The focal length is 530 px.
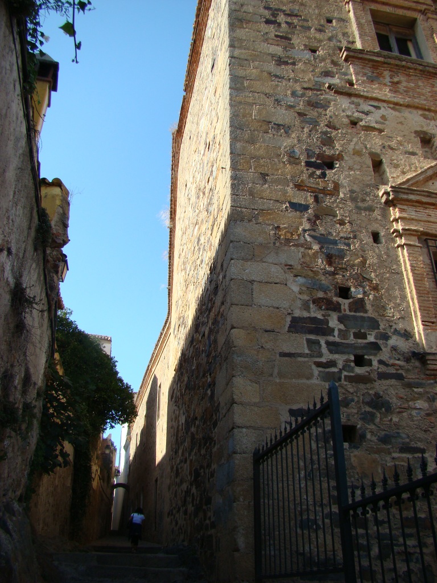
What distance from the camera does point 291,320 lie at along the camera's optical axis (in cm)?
532

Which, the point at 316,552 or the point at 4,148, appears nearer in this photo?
the point at 4,148

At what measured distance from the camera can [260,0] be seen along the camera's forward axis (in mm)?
7523

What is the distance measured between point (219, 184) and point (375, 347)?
2.75 metres

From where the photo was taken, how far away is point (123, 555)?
236 inches

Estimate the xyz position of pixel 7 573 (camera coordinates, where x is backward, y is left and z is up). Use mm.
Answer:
(-3510, 1408, -1884)

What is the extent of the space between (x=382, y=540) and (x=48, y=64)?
665 cm

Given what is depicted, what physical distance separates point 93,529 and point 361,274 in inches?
509

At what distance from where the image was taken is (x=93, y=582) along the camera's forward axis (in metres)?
5.04

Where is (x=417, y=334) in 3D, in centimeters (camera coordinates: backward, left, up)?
(-553, -209, -45)

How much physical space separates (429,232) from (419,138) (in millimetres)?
1659

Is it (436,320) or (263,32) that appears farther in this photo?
(263,32)

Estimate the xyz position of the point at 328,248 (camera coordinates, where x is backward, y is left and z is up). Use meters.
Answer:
(-5.85, -1.23, 0.48)

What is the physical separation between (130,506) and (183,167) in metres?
15.8

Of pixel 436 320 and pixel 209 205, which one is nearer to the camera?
pixel 436 320

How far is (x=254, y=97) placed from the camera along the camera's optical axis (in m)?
6.63

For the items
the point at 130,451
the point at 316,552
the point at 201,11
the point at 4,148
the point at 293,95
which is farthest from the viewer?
the point at 130,451

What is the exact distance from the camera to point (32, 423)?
195 inches

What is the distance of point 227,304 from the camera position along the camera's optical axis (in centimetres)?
546

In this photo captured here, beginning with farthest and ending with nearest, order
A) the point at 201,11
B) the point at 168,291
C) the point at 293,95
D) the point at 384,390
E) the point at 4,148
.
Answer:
the point at 168,291, the point at 201,11, the point at 293,95, the point at 384,390, the point at 4,148

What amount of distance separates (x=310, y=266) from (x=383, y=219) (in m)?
1.25

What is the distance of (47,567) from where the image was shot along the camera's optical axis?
16.0 ft

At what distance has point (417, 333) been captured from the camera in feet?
18.2
